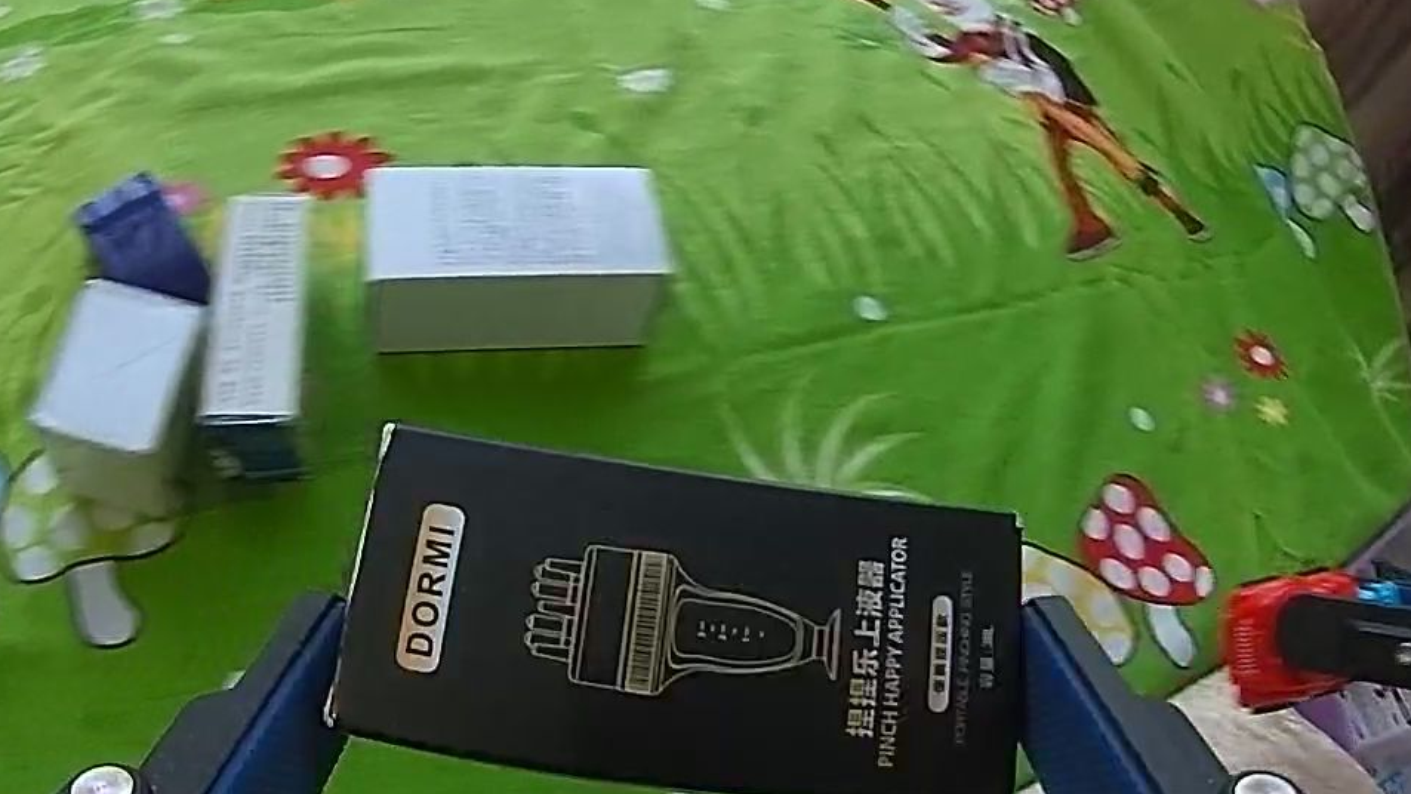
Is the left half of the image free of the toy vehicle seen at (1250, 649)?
yes
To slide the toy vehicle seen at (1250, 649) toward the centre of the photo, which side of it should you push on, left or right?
right
